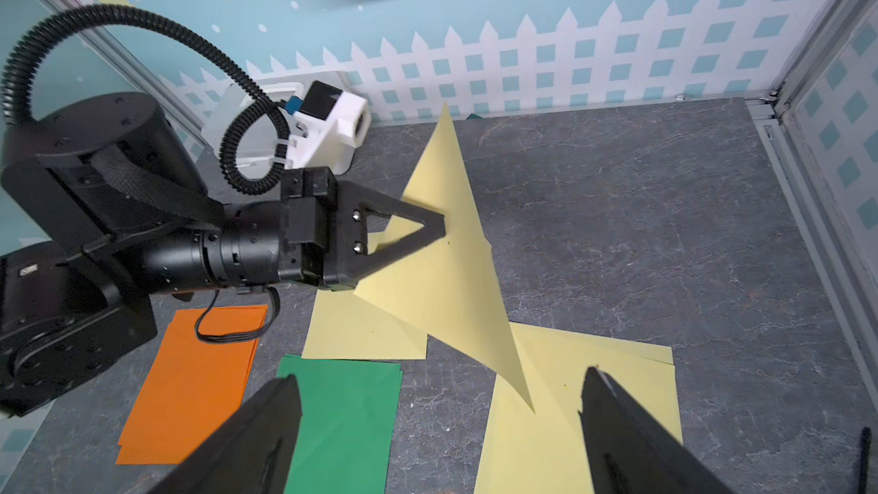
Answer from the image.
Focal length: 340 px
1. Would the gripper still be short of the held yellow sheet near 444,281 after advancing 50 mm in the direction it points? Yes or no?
Yes.
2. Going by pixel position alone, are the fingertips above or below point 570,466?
Above.
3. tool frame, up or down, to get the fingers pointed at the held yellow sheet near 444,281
down
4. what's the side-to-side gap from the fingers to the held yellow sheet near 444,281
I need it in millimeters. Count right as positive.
6
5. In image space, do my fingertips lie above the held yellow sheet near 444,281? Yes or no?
No.
